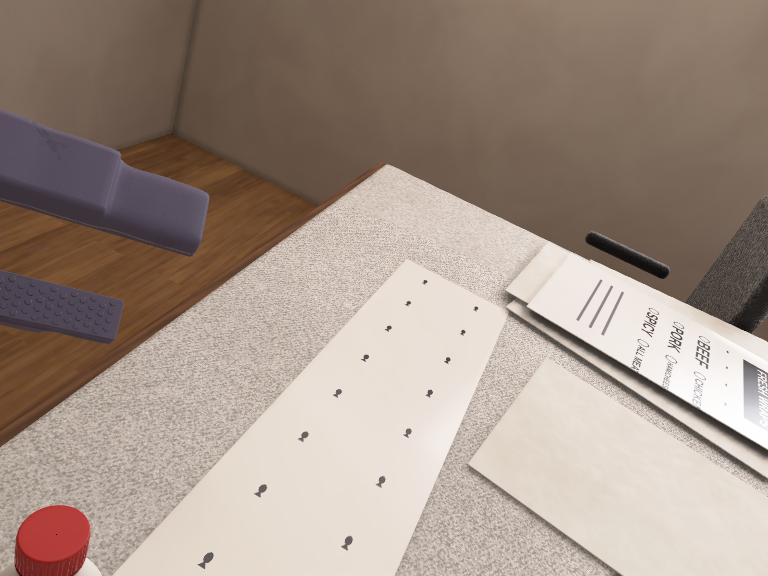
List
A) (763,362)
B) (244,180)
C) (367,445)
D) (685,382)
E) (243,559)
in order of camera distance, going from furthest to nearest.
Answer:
1. (244,180)
2. (763,362)
3. (685,382)
4. (367,445)
5. (243,559)

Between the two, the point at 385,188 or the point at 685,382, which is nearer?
the point at 685,382

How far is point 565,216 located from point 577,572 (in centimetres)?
219.1

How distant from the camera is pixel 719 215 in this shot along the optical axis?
2.644 m

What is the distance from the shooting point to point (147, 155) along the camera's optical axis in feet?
9.970

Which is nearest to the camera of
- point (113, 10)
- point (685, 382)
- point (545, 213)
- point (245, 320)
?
point (245, 320)

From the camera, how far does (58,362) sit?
1.808 meters

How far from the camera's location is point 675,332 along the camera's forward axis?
1.554 metres

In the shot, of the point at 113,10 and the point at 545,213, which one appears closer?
the point at 113,10

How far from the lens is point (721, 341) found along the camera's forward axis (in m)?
1.608

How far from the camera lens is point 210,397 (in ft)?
2.907

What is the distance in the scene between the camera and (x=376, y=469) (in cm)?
87.9

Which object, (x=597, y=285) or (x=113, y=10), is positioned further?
(x=113, y=10)

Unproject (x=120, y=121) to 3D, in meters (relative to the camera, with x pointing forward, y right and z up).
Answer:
(2.900, -1.214, 0.767)

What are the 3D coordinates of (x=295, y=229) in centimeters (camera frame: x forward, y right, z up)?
(144.8, -20.4, 13.5)

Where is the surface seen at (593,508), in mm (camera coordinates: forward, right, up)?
(965, 321, -338)

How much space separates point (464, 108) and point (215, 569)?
8.047 ft

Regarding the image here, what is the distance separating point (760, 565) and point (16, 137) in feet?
3.856

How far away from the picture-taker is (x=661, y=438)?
1.192 metres

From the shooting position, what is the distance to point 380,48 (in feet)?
9.238

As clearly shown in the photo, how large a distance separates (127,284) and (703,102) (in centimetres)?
230.0

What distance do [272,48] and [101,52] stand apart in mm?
764

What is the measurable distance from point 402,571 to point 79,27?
2430 millimetres
